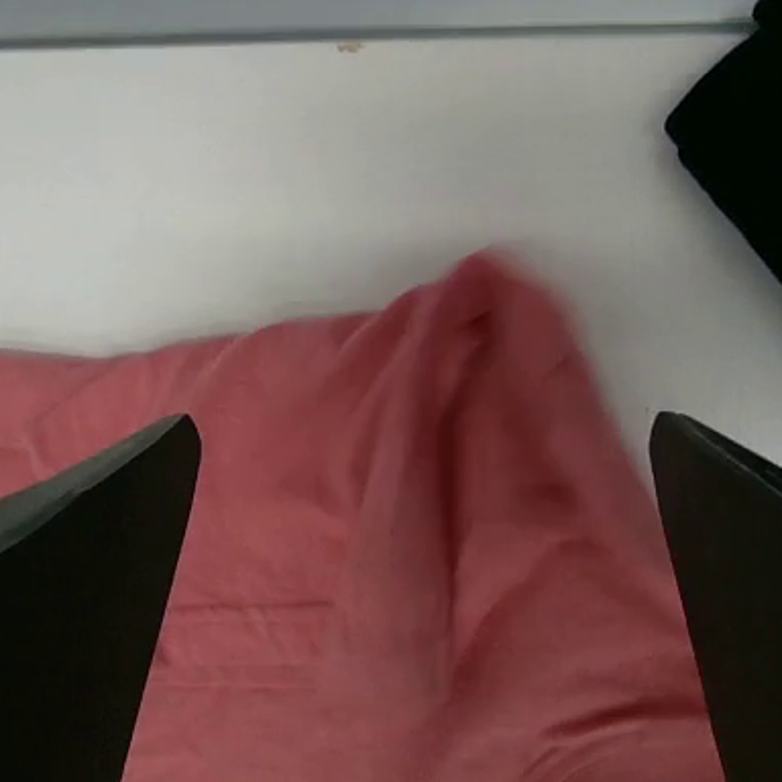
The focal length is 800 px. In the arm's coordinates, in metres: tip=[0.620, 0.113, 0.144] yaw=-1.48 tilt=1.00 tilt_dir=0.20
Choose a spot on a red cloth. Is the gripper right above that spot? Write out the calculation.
Red cloth: at (422, 628)
Going straight down, the gripper lands at: (488, 435)
Gap right in the picture: about -0.023 m
Gap up in the picture: about -0.064 m
Picture right, in the arm's axes = (cos(yaw), sin(yaw)) = (cos(-1.48), sin(-1.48)) = (0.091, -0.996)
Picture up, in the arm's axes = (-sin(yaw), cos(yaw)) = (0.996, 0.091)
Move = gap right * picture right + gap up * picture up = -0.023 * (0.091, -0.996) + (-0.064) * (0.996, 0.091) = (-0.066, 0.017) m
New position = tip + move = (0.620, 0.113) + (-0.066, 0.017) = (0.554, 0.130) m
Distance to move = sqrt((-0.066)^2 + 0.017^2) = 0.068 m
Lined up (within 0.02 m)? 0.068 >= 0.02, so no
